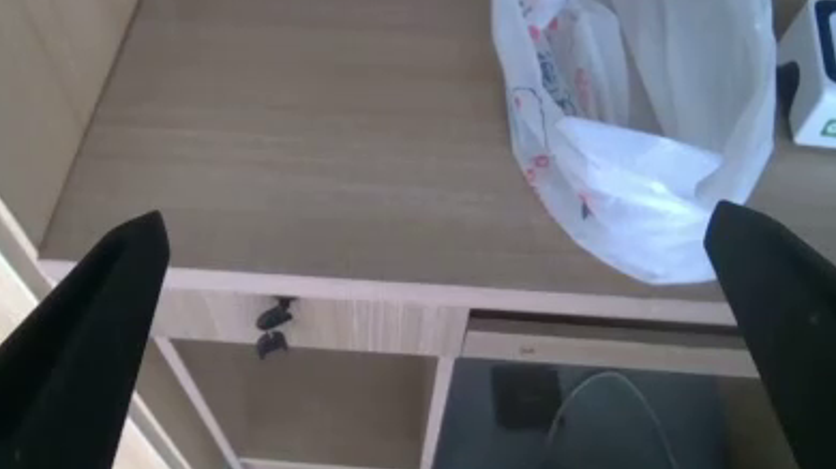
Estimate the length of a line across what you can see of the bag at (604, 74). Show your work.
Physical size ≈ 18.2 cm
Edge pixels: (506, 78), (771, 68)
Size in the image = √((771 − 506)² + (78 − 68)²) = 265 px
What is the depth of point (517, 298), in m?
0.513
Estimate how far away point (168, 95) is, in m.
0.616
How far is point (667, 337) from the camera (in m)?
0.593
